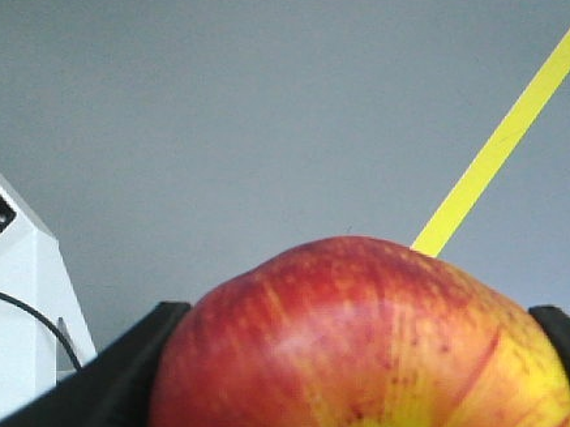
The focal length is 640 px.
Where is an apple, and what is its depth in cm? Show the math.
Pixel: (351, 383)
Opposite edges: (154, 379), (566, 379)
Span in pixels = 566 − 154 = 412 px
Physical span ≈ 6.2 cm
Distance from the camera = focal length × physical span / span in pixels = 640 × 6.2 / 412 = 9.6 cm
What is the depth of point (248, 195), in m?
1.458
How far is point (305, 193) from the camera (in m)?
1.408
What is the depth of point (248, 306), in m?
0.097
